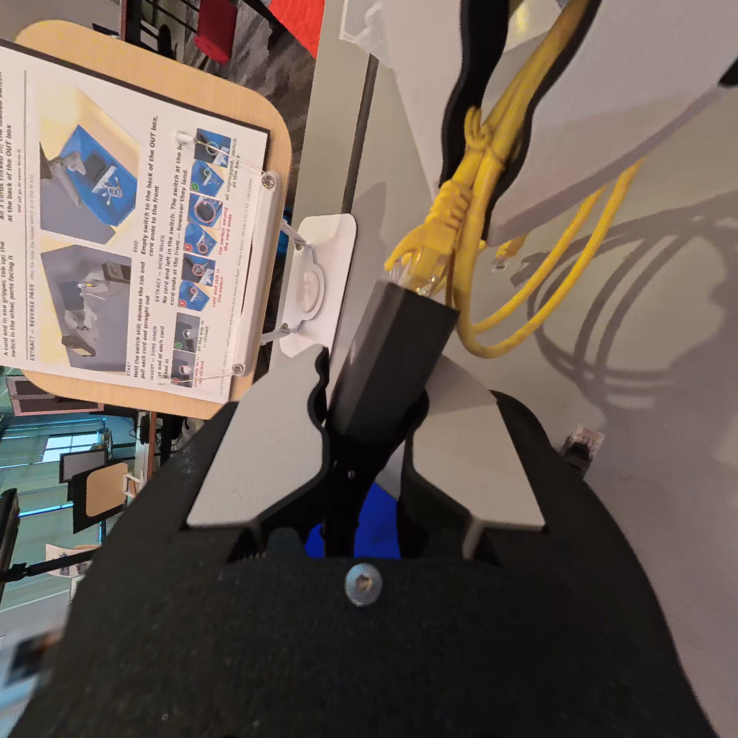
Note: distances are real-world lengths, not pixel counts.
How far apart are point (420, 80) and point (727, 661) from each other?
0.29 metres

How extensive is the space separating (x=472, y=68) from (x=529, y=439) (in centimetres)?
8.5

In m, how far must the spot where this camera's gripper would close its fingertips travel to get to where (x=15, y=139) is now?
0.39

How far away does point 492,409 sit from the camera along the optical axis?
9.0cm

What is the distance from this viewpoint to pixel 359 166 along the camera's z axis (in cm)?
40.5

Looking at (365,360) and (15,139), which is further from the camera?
(15,139)

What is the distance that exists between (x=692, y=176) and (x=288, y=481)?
0.858 ft

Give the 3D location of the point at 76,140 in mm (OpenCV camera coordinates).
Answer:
(-265, -207, 281)

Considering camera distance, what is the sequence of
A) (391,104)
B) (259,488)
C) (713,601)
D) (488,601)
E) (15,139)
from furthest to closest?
(391,104) → (15,139) → (713,601) → (259,488) → (488,601)

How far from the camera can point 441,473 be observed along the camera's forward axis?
0.233ft

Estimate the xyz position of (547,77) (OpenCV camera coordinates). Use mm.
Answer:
(34, -56, 60)

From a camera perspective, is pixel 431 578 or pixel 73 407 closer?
pixel 431 578

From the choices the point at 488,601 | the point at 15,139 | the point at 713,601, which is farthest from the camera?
the point at 15,139

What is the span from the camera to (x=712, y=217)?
0.549ft

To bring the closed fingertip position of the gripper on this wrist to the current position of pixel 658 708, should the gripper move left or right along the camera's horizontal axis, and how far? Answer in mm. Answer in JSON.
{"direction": "right", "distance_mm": 39}

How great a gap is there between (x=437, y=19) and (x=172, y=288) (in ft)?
1.12

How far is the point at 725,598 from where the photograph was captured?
16.0 centimetres

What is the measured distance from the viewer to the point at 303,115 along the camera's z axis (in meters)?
1.93

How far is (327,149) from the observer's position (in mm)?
464

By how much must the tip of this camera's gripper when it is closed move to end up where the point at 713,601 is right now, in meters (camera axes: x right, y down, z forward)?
(0.182, 0.132, 0.019)

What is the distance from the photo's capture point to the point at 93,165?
287 millimetres

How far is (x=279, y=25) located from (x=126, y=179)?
2.87m

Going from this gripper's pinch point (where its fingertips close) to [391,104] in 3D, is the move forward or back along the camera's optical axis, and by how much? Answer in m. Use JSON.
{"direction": "forward", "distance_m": 0.218}

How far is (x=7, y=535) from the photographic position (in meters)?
0.70

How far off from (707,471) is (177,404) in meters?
0.45

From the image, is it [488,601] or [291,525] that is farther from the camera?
[291,525]

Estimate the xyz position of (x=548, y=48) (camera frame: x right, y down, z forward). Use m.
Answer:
(0.040, -0.072, 0.069)
